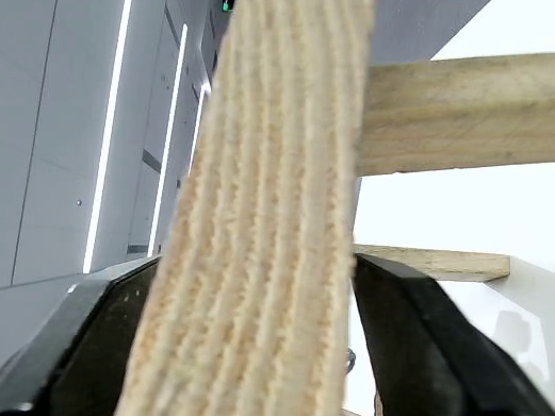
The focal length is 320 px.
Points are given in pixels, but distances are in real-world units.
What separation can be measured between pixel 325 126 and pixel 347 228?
0.02m

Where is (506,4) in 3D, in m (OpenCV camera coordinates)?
(0.228, -0.202, 0.357)

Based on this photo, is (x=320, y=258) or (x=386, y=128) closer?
(x=320, y=258)

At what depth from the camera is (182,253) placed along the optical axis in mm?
62

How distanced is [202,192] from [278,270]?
0.076ft

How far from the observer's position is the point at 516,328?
257 mm

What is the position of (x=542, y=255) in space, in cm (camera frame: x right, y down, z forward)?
(20.0, 3.7, 25.2)

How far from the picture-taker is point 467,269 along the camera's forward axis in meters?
0.26

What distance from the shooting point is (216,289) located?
2.37 inches

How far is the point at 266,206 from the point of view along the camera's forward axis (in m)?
0.07

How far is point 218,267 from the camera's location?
0.06 meters

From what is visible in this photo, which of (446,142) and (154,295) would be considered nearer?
(154,295)

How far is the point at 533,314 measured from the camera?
246 mm

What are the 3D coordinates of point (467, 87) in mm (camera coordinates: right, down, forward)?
(43, -27, 80)

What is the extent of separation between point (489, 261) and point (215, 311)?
0.28 metres

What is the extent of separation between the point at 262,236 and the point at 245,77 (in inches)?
1.47

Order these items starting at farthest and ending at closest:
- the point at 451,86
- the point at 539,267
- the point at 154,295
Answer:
the point at 539,267 → the point at 451,86 → the point at 154,295

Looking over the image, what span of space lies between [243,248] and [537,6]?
0.39 metres

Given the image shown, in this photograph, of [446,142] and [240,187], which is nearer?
[240,187]

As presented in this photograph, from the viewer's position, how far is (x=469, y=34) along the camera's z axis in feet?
1.35

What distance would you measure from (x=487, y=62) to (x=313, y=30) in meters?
0.04

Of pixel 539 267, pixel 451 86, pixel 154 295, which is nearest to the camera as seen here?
pixel 154 295

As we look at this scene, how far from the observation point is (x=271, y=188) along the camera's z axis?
68mm
